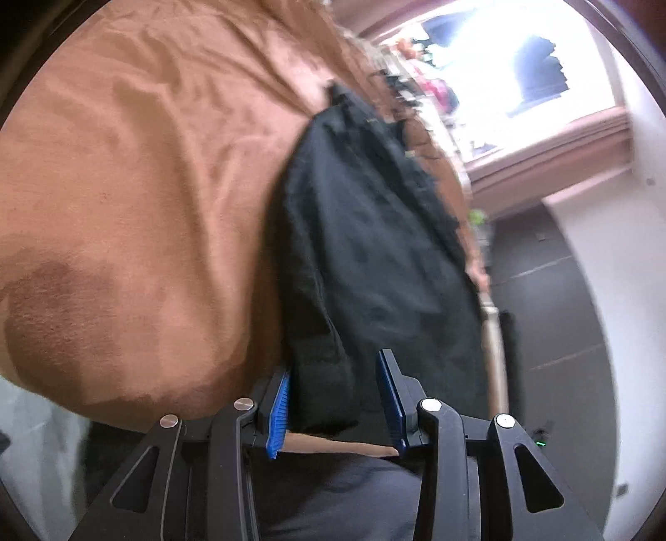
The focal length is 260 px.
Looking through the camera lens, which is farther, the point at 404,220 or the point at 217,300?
the point at 404,220

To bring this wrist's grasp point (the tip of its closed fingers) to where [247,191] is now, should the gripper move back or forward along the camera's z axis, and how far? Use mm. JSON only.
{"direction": "forward", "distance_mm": 36}

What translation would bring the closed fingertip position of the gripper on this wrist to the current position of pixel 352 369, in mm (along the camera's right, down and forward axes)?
(12, 21, 37)

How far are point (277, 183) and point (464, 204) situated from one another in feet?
3.381

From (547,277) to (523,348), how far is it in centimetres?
58.0

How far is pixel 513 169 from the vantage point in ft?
4.715

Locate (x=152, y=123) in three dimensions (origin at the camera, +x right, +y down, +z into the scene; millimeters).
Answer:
(-123, -111, 111)

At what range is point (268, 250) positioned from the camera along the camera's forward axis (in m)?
0.169

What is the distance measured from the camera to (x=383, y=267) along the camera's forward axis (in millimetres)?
253

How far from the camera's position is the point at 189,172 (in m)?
0.127

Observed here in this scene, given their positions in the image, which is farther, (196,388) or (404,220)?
(404,220)

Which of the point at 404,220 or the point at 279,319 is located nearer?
the point at 279,319

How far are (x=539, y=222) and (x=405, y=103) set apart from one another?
5.764ft

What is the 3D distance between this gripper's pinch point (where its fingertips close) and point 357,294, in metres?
0.071

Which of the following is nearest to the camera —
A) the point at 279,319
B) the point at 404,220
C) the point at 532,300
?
the point at 279,319

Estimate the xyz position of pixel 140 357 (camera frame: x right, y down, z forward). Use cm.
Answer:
(-8.8, 3.2, 8.8)

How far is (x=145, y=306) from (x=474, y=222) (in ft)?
6.650

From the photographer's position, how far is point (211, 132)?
14.9cm

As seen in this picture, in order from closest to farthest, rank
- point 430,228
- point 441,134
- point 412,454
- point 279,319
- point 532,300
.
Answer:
point 412,454, point 279,319, point 430,228, point 441,134, point 532,300

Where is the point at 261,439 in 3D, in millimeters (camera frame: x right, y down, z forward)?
(-23, 47, 66)

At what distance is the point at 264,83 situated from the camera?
0.783 feet

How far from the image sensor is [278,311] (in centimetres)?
16.1

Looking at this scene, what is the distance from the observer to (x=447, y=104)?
138.0 cm

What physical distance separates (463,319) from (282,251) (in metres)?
0.425

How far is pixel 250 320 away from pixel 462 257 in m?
0.597

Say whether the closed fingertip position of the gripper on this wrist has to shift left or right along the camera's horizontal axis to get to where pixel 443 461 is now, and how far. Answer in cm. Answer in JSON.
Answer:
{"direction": "right", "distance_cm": 2.8}
